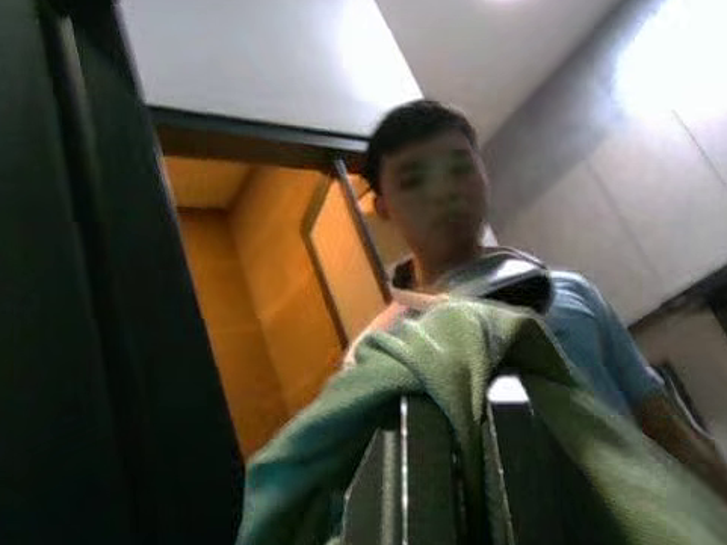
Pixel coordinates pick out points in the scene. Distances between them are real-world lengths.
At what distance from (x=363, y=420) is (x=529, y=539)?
43 millimetres

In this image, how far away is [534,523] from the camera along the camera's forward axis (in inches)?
2.71

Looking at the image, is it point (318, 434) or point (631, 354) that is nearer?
point (318, 434)

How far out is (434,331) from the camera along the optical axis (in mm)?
111

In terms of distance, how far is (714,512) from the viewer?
97 millimetres

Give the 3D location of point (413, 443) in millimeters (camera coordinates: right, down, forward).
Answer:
(7, 23, 83)

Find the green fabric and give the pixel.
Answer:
[584,536]

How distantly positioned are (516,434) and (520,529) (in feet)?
0.05

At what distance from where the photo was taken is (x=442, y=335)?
10.9cm

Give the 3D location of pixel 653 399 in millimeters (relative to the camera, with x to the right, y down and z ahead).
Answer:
(425, 186, 867)

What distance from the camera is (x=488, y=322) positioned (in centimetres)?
11.3

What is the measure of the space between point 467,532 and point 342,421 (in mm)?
37

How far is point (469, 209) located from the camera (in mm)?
913

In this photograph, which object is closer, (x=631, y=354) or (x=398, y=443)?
(x=398, y=443)

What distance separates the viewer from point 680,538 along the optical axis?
0.281 ft

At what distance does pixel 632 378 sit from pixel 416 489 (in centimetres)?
90.4

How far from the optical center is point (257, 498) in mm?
118
